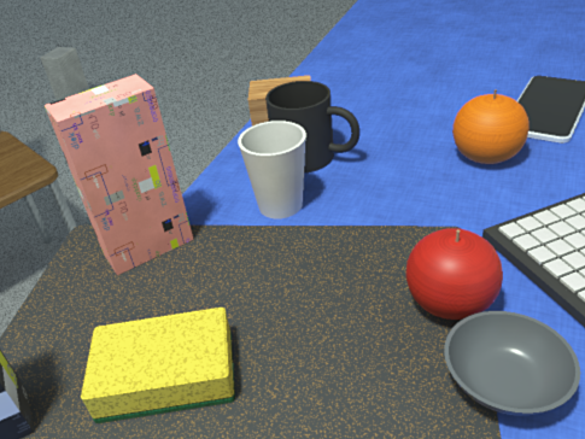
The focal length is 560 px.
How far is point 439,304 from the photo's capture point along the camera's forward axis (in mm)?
436

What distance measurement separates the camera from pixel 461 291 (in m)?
0.42

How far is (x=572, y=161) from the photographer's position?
2.071 ft

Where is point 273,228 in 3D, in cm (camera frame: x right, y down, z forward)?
(-2.0, 1.0, 58.3)

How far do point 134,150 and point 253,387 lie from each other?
0.23m

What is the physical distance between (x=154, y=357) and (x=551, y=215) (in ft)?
1.25

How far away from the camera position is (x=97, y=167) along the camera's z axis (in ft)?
1.58

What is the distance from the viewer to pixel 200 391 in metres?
0.41

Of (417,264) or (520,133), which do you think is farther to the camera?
(520,133)

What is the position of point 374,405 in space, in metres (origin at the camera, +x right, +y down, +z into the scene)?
(0.059, 0.135, 0.409)

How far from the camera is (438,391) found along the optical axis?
41.4cm

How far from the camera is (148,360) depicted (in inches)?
16.41

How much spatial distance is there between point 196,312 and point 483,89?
1.765 feet

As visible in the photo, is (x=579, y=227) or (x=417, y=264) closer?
(x=417, y=264)

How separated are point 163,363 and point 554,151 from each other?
0.49 metres

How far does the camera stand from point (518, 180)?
612mm

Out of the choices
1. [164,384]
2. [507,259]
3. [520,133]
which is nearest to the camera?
[164,384]

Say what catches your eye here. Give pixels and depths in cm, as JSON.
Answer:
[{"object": "phone", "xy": [554, 106], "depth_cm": 71.3}, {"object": "mug", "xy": [311, 120], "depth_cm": 62.3}, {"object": "bowl", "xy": [512, 363], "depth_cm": 42.3}]
